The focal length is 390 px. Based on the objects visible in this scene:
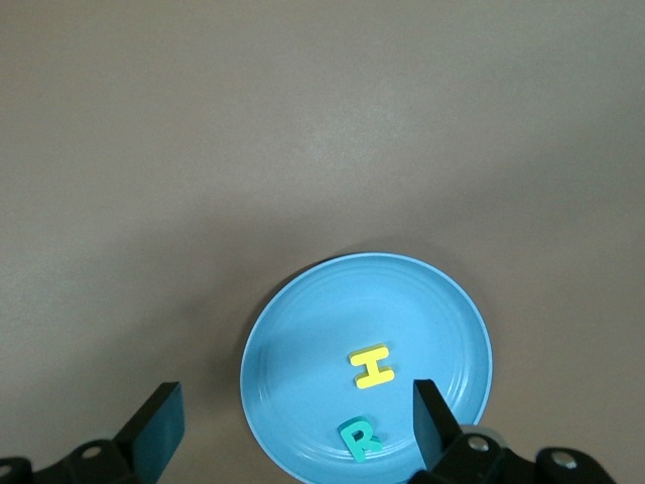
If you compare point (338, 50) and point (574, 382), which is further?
point (574, 382)

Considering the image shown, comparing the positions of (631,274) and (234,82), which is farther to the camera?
(631,274)

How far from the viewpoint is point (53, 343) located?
297mm

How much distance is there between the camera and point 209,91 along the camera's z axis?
0.29 meters

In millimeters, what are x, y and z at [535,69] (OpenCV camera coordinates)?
(169, -140, 310)

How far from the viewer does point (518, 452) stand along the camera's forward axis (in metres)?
0.35

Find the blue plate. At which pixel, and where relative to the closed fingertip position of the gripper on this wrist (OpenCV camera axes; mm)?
(302, 353), offset (-7, 28, 148)

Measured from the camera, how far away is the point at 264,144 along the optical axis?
296mm

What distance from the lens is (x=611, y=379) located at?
0.35 meters

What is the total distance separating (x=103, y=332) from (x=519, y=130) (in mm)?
367

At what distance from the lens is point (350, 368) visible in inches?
12.51

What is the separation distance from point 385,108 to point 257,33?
0.11 metres

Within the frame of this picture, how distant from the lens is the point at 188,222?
11.67 inches

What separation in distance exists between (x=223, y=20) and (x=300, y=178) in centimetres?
12.7

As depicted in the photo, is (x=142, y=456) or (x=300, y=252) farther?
(x=300, y=252)

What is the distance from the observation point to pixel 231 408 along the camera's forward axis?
0.32 meters

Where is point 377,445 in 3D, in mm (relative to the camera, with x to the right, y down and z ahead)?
(44, 167, 322)

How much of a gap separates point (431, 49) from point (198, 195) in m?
0.21
